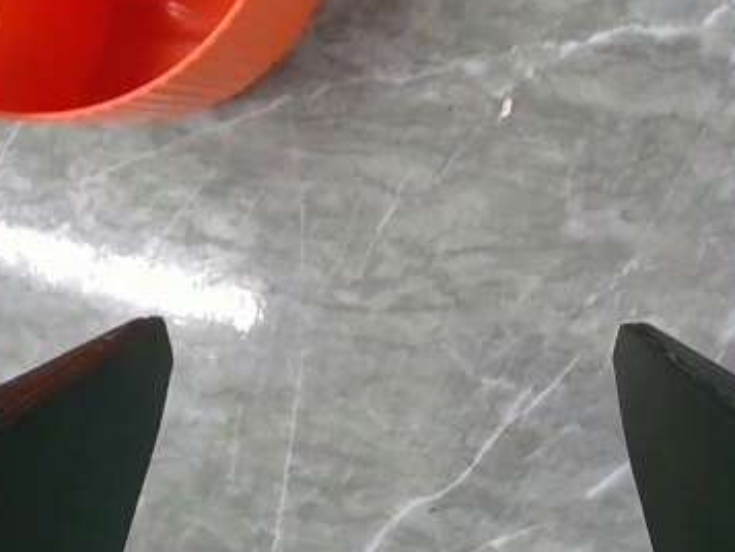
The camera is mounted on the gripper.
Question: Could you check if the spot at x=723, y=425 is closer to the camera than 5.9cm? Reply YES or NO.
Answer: NO

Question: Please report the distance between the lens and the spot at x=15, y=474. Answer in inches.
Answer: Its depth is about 3.9in.

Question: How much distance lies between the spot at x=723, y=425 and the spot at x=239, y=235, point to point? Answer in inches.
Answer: I get 10.0in.

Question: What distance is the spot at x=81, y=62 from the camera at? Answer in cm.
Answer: About 27.8cm.

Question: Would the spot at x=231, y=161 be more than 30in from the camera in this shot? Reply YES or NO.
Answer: NO

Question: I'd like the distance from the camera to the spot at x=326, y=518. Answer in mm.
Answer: I'd say 342mm.

